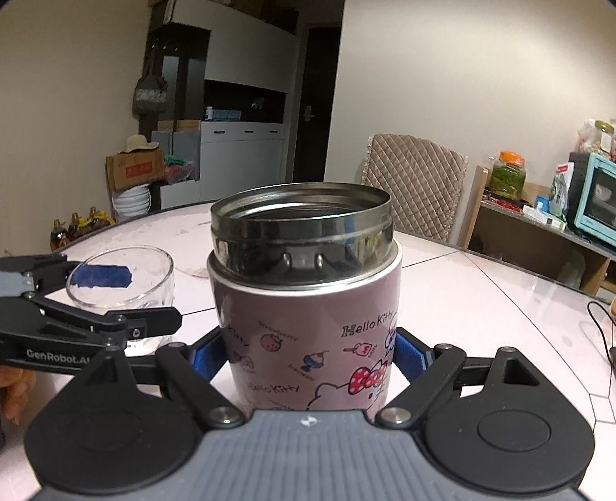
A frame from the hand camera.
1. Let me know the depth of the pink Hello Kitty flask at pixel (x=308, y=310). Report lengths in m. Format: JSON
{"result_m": 0.077}
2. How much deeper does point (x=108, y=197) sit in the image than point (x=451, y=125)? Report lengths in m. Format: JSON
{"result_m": 0.710}
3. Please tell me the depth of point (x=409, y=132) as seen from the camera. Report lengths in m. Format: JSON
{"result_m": 1.146}
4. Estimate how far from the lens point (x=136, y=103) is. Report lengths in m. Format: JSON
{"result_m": 1.609}
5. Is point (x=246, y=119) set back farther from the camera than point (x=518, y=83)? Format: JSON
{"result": true}
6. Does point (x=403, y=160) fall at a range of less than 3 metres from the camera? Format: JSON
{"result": true}
